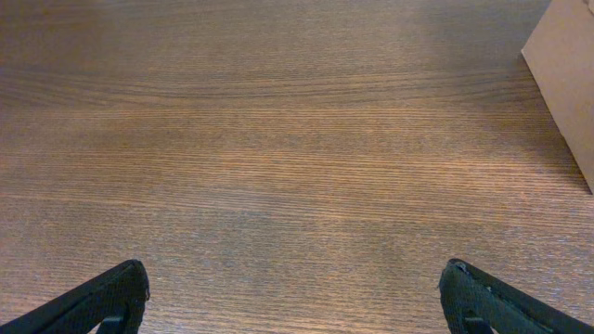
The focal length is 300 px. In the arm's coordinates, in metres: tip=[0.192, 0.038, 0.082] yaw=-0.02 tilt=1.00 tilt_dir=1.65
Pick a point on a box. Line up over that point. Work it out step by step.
Box: at (558, 51)
Spot straight below the gripper: (319, 307)
Error right in the image ≈ 0.172 m
Error up in the image ≈ 0.155 m
Image right, in the arm's axes = (cos(yaw), sin(yaw)) = (cos(-0.02), sin(-0.02)) = (1.000, -0.020)
Image up, in the arm's axes = (-sin(yaw), cos(yaw)) = (0.020, 1.000)
Move = error right × image right + error up × image up = 0.172 × (1.000, -0.020) + 0.155 × (0.020, 1.000) = (0.175, 0.152) m
New position = tip + move = (0.192, 0.038) + (0.175, 0.152) = (0.367, 0.190) m
Length of the move = √(0.175² + 0.152²) = 0.232 m
Lined up already (within 0.02 m)? 0.232 ≥ 0.02, so no
